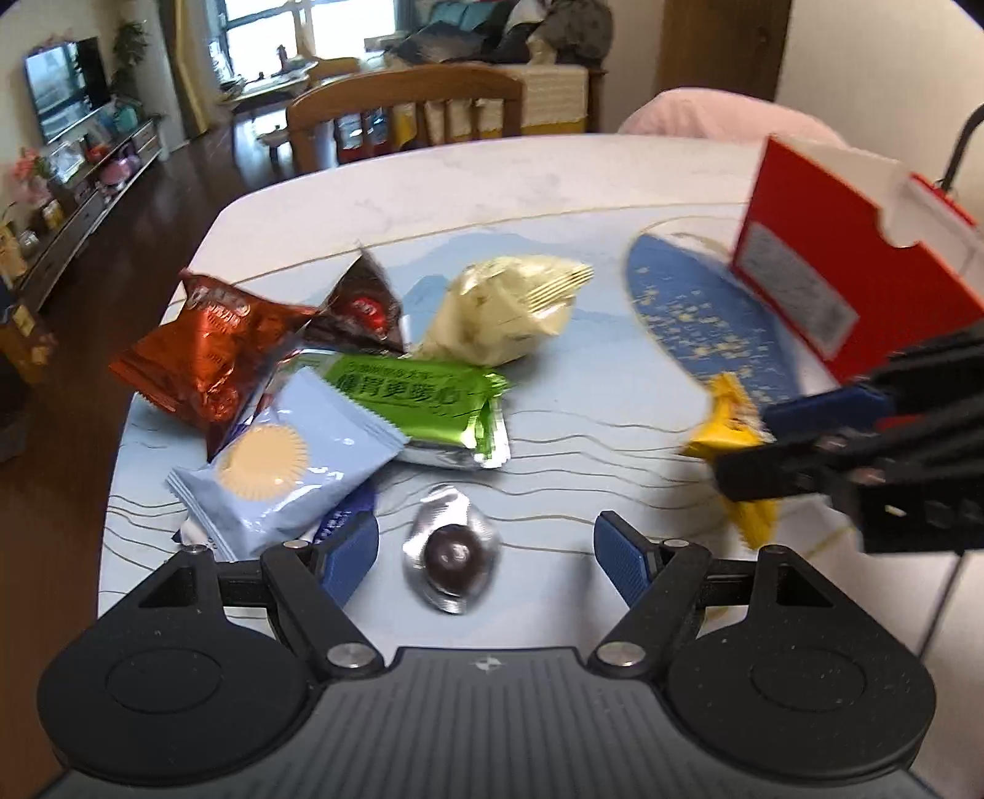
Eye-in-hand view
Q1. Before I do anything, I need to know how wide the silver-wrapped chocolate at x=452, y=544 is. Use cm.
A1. 3.5 cm

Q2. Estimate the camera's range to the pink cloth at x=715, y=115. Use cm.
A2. 62.7 cm

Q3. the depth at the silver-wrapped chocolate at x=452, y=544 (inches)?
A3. 6.2 in

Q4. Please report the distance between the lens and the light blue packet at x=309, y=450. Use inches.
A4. 6.4 in

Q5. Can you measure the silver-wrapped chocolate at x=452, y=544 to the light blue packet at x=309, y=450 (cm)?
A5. 6.3 cm

